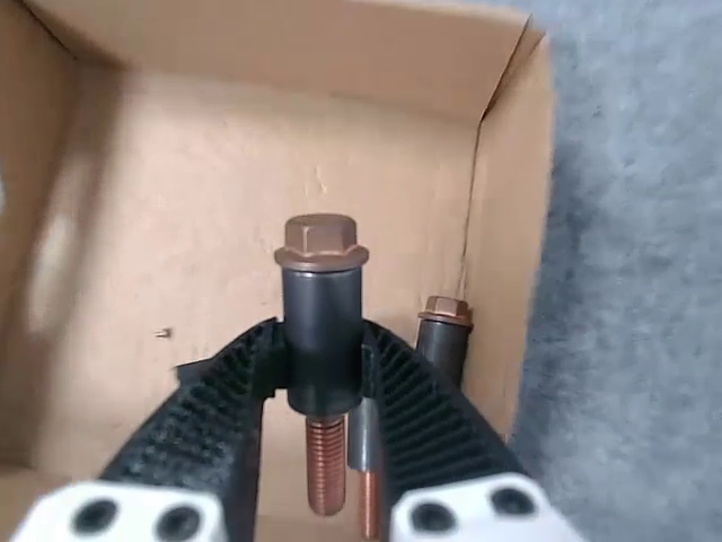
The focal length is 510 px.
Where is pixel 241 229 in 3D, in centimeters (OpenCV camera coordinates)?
(-4.5, -1.4, 20.5)

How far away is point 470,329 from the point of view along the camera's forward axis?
18.3 cm

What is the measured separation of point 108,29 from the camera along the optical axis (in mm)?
191

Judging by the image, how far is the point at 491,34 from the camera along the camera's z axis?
0.16m

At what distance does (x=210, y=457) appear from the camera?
0.286 feet

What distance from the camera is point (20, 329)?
0.671 feet

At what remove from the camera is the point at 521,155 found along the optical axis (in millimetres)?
166

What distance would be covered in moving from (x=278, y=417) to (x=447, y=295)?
0.08 metres

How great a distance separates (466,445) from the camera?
9.1 centimetres

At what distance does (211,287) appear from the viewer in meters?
0.20

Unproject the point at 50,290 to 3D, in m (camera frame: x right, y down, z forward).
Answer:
(-0.121, 0.010, 0.206)

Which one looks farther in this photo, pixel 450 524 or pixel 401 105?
pixel 401 105

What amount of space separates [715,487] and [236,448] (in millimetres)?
192

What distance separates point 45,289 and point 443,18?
17.9cm

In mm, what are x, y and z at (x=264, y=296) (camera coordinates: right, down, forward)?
(-35, 12, 201)

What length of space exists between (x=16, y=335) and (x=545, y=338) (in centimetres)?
20.9

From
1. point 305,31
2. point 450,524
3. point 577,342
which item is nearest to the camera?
point 450,524

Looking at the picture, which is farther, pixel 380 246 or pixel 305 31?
pixel 380 246

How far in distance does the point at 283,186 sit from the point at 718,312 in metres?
0.18

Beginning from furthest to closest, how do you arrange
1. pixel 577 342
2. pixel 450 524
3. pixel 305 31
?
1. pixel 577 342
2. pixel 305 31
3. pixel 450 524

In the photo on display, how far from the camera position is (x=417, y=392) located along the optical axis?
0.10m

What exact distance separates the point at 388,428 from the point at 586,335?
0.437 feet

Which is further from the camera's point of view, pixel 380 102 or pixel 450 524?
pixel 380 102
